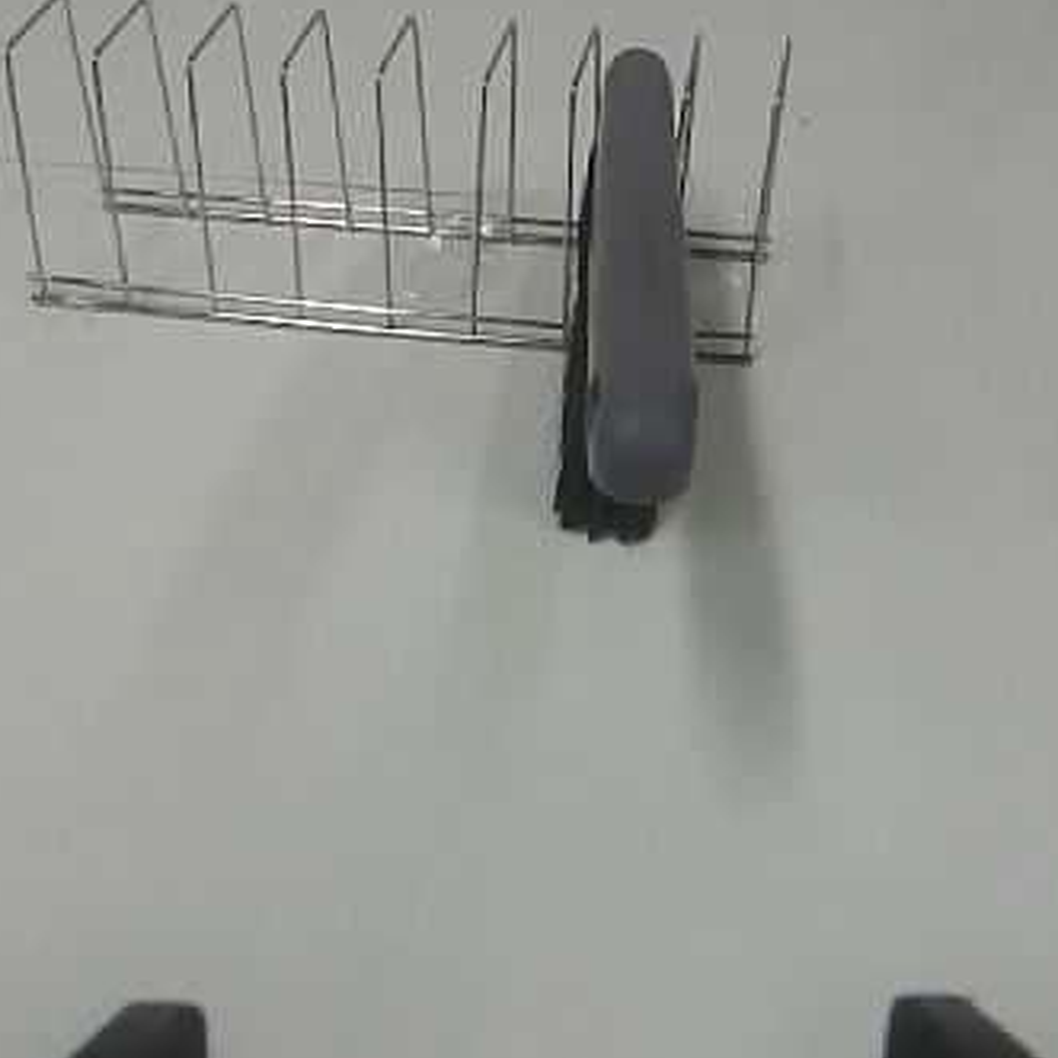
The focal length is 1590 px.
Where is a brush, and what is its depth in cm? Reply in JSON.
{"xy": [631, 273], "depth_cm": 43.7}
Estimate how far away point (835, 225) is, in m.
0.71
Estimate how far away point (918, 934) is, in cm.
43.9
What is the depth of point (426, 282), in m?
0.68
